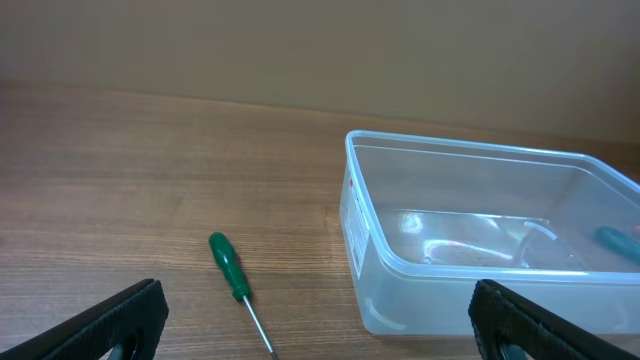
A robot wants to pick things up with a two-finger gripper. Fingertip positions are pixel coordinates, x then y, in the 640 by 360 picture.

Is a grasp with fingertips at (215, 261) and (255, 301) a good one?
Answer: No

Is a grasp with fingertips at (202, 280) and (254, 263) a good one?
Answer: Yes

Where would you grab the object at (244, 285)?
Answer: [[207, 277], [250, 262]]

